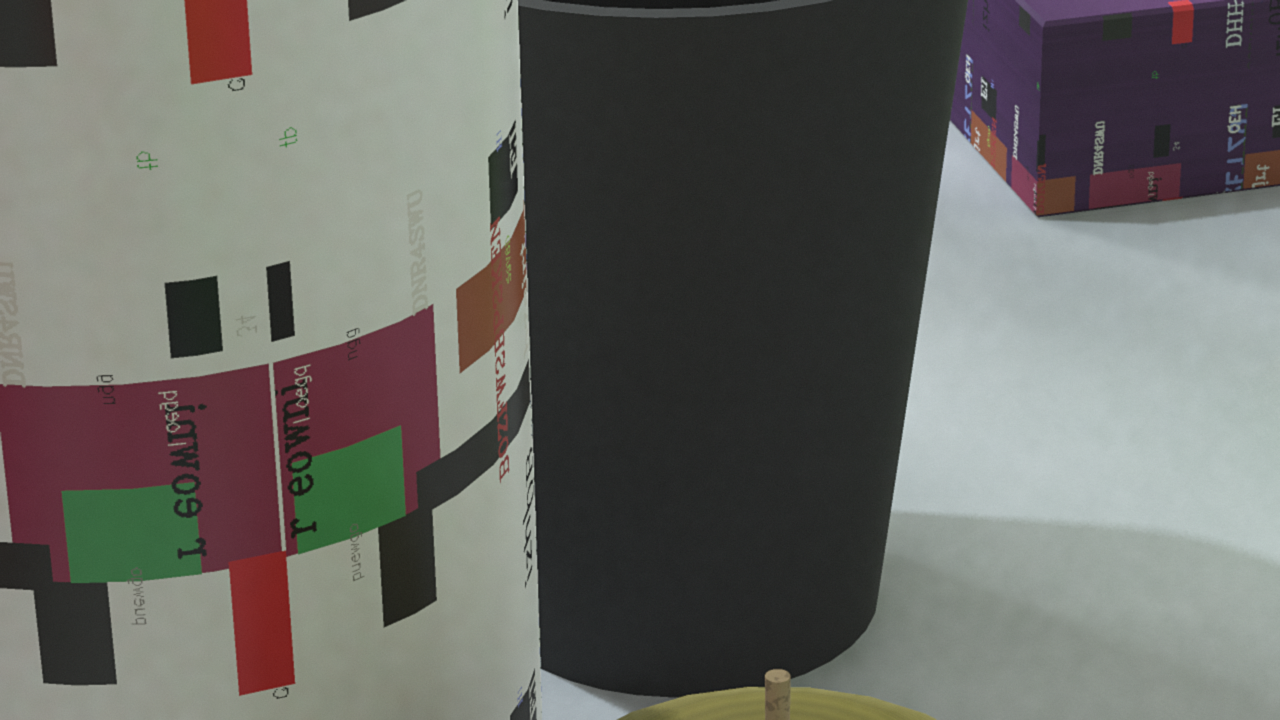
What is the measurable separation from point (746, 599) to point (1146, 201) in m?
0.186

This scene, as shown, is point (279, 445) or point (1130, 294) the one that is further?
point (1130, 294)

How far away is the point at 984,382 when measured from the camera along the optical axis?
59.4 centimetres

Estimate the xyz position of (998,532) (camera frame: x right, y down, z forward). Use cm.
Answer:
(5.5, 2.6, 54.9)

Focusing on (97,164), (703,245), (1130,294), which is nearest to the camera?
(97,164)

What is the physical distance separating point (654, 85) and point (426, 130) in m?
0.092

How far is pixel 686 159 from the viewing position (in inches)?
18.10

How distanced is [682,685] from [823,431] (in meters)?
0.044

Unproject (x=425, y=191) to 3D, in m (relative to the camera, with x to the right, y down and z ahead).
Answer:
(-0.022, -0.017, 0.368)

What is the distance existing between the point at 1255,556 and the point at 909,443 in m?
0.063

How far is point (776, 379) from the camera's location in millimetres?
481

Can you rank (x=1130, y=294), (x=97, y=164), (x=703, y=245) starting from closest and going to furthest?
(x=97, y=164)
(x=703, y=245)
(x=1130, y=294)

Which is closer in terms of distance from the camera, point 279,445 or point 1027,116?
point 279,445

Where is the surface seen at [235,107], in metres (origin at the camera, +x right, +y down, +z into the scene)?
(-0.039, -0.025, 0.349)

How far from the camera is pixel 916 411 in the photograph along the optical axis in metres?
0.585

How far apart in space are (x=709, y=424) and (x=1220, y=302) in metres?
0.166

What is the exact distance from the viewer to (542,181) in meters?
0.466

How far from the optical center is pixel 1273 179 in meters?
0.662

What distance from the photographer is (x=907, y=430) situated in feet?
1.901

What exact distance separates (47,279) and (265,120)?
0.088 feet

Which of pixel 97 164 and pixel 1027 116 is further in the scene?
pixel 1027 116

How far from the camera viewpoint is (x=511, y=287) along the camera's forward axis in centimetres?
39.0

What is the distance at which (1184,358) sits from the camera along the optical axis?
1.971 feet
